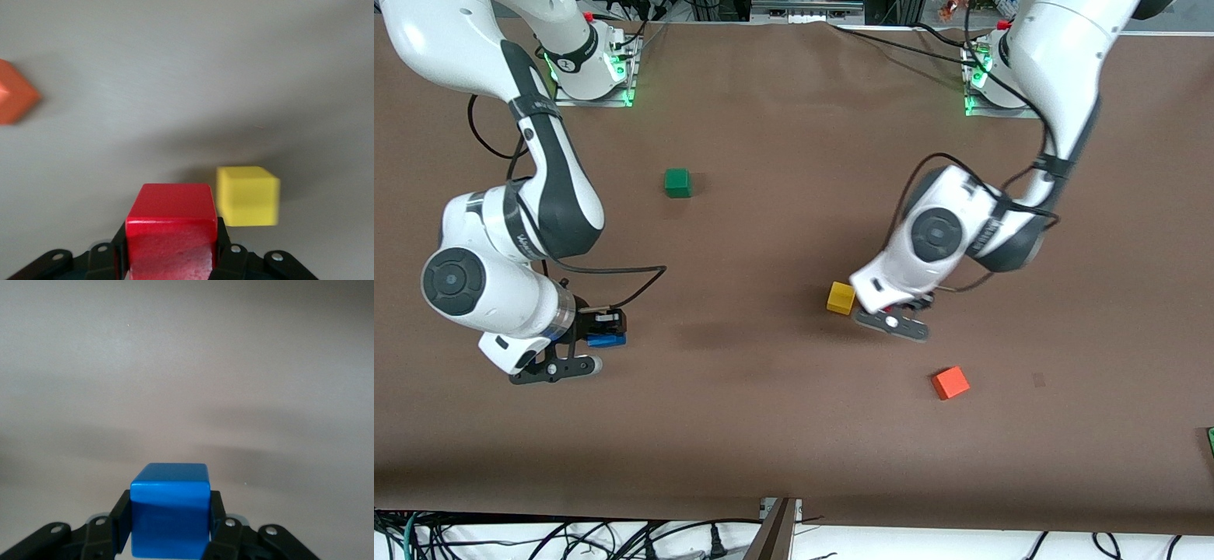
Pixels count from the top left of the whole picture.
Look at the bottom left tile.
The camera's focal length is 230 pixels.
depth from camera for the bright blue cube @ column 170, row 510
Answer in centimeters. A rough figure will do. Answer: 14
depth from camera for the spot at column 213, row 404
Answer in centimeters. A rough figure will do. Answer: 33
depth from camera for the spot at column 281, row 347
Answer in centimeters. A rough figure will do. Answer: 31
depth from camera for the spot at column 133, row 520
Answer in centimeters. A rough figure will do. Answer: 14
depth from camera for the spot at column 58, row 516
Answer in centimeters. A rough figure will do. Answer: 39
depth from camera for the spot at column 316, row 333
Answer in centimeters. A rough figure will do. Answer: 30
